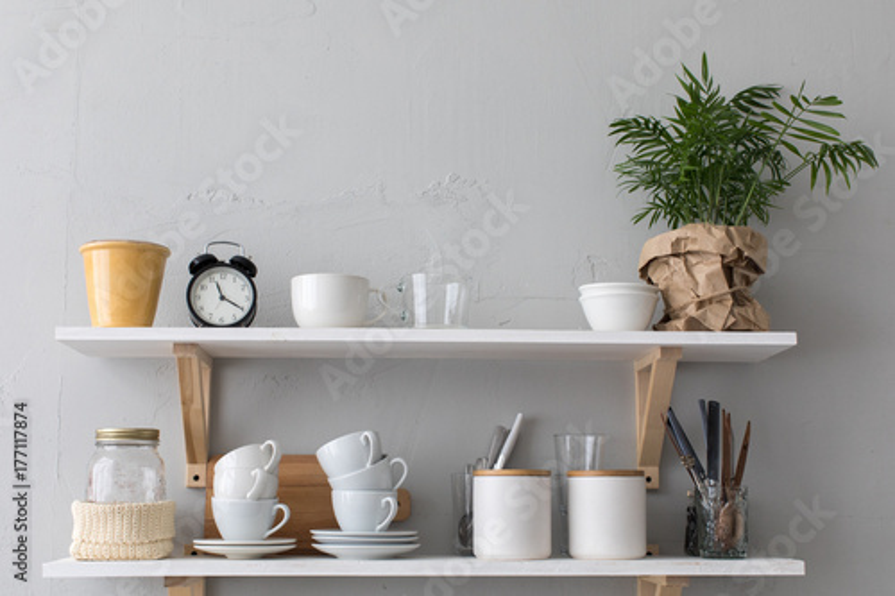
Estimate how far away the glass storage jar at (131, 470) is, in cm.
139.5
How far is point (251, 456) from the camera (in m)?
1.373
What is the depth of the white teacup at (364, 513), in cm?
136.2
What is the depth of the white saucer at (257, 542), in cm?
134.0
